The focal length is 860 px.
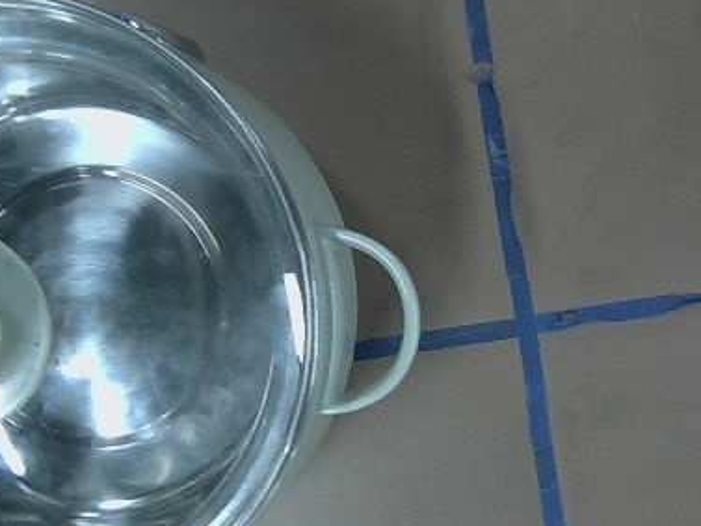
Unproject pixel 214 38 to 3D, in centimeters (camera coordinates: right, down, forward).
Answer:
(-7.0, -11.6, 44.6)

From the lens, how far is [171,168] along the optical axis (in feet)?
1.275

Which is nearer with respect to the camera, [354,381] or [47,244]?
[47,244]

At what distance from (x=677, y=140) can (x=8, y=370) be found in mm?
324

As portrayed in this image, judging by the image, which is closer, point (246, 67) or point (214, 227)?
point (214, 227)

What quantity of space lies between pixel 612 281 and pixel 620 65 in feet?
0.353

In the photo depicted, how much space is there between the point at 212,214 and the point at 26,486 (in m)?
0.146

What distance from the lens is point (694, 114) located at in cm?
42.3

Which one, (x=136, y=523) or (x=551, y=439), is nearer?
(x=136, y=523)

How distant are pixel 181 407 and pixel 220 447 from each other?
0.031m

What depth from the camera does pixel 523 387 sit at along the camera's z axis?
1.428 feet

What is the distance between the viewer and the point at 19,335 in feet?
0.932

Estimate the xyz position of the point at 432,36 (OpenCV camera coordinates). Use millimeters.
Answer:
(41, -115, 435)

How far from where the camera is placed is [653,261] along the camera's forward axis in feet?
1.401

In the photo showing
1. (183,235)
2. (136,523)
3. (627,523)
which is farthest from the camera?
(627,523)

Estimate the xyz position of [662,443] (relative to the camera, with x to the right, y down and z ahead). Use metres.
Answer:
(0.158, 0.091, 0.429)

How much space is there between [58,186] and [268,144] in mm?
133

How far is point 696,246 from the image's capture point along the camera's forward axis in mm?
425

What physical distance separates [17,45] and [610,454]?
13.04 inches

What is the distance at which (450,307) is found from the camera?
0.438m

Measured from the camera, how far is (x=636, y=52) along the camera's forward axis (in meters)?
0.425

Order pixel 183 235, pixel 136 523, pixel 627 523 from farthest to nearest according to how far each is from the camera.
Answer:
pixel 627 523 → pixel 183 235 → pixel 136 523

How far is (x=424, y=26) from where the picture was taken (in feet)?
1.429
